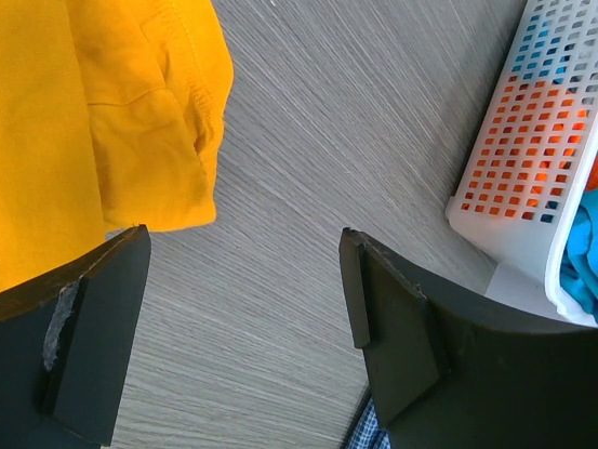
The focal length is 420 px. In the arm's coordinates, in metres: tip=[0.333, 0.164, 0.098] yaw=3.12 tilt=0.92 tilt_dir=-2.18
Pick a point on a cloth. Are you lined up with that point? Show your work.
Cloth: pixel (70, 68)
Going straight down, the gripper lands at: (179, 215)
Offset right in the image: about -0.045 m
Offset up in the image: about 0.060 m
Image right, in the arm's axes = (cos(yaw), sin(yaw)) = (cos(3.12), sin(3.12)) = (-1.000, 0.022)
Image up, in the arm's axes = (-sin(yaw), cos(yaw)) = (-0.022, -1.000)
Move = offset right * image right + offset up * image up = -0.045 * (-1.000, 0.022) + 0.060 * (-0.022, -1.000) = (0.044, -0.061) m
Goal = tip + move = (0.333, 0.164) + (0.044, -0.061) = (0.377, 0.103) m
Length of the move = sqrt(0.044^2 + (-0.061)^2) = 0.075 m
Lined up (within 0.02 m)? 0.075 >= 0.02, so no
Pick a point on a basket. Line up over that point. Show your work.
Basket: pixel (515, 203)
Going straight down, the gripper lands at: (179, 215)
Offset right in the image: about 0.272 m
Offset up in the image: about -0.019 m (measured in the arm's xy plane; from this camera angle, the point appears above the landing spot)
Image right, in the arm's axes = (cos(yaw), sin(yaw)) = (cos(3.12), sin(3.12)) = (-1.000, 0.022)
Image up, in the arm's axes = (-sin(yaw), cos(yaw)) = (-0.022, -1.000)
Move = offset right * image right + offset up * image up = 0.272 * (-1.000, 0.022) + (-0.019) * (-0.022, -1.000) = (-0.272, 0.025) m
Goal = tip + move = (0.333, 0.164) + (-0.272, 0.025) = (0.061, 0.189) m
Length of the move = sqrt((-0.272)^2 + 0.025^2) = 0.273 m
Lined up to begin with (within 0.02 m)? 0.273 >= 0.02, so no
